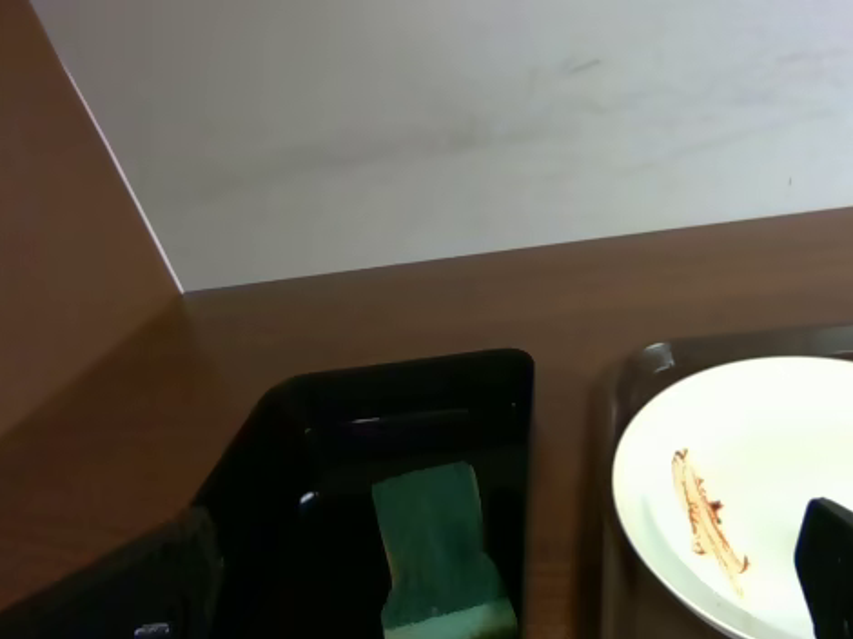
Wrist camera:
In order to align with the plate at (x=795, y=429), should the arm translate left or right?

right

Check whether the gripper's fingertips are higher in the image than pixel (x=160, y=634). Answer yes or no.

yes

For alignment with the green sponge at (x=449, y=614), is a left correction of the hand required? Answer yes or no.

yes

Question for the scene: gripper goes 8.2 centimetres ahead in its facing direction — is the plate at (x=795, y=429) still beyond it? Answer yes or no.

yes

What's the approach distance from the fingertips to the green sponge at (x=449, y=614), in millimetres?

approx. 95 millimetres

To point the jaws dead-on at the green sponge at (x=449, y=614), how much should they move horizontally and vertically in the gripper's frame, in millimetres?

26 millimetres left; 141 millimetres down

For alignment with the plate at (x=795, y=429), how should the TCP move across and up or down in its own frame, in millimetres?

158 millimetres right; 122 millimetres down

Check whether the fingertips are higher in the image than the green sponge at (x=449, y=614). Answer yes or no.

yes

